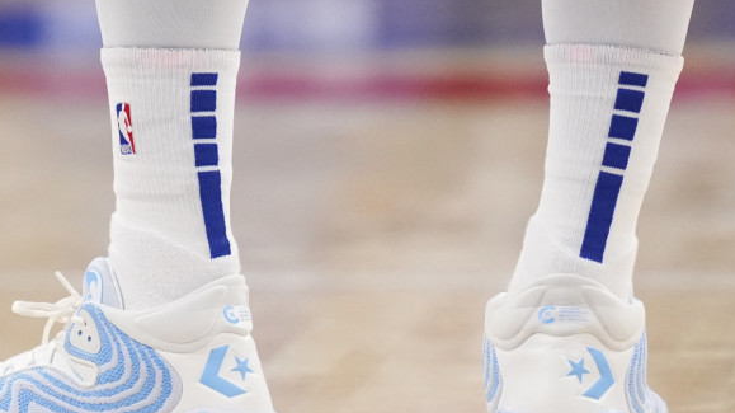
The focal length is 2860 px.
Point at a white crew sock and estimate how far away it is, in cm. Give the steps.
Location: (172, 169)
Edges: (166, 301), (172, 50)
Span in pixels = √((172 - 166)² + (301 - 50)²) = 251 px
True span ≈ 18.5 cm
Distance from the camera = focal length · true span / span in pixels = 2860 · 18.5 / 251 = 210.8 cm
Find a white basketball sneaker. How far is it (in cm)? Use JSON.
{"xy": [95, 399], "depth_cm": 212.0}
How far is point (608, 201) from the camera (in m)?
2.10
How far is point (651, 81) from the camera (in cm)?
209.7
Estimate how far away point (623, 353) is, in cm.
211.1
